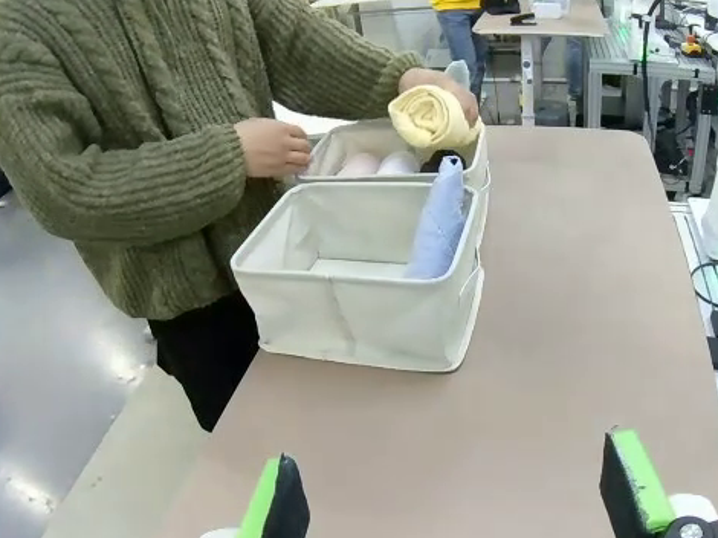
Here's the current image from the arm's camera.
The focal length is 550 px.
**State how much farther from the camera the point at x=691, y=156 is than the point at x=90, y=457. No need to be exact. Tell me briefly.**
By about 0.7 metres.

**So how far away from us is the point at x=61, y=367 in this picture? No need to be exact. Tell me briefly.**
Close to 2.2 metres.

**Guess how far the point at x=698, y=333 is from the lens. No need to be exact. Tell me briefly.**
It's roughly 0.6 metres from the lens.

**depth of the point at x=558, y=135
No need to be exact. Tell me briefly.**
Estimated at 1.2 metres.

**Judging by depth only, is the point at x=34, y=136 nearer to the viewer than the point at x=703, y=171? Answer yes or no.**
Yes.

